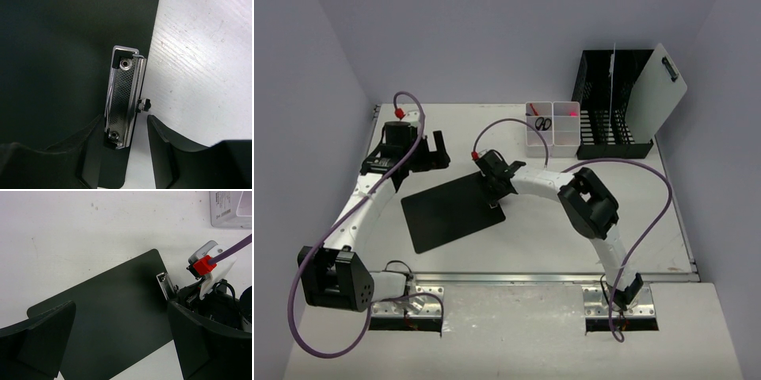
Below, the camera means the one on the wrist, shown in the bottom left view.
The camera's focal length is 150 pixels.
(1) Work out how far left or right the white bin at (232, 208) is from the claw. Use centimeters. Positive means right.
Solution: 23.4
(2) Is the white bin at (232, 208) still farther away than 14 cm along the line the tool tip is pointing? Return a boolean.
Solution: true
